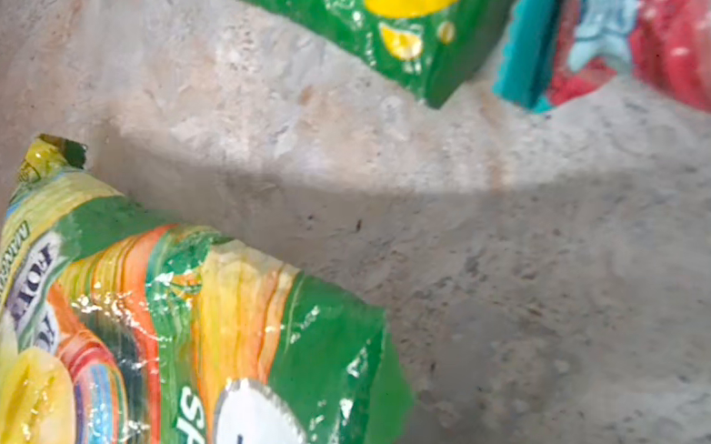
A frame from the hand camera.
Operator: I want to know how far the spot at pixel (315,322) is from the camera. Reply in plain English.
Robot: From where the picture was taken, the spot at pixel (315,322) is about 10.7 cm away.
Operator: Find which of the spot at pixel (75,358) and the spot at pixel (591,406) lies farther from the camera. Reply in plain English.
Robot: From the camera's viewpoint, the farther of the spot at pixel (75,358) and the spot at pixel (591,406) is the spot at pixel (75,358).
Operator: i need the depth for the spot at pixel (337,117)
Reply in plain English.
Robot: In this image, the depth of the spot at pixel (337,117) is roughly 14.9 cm.
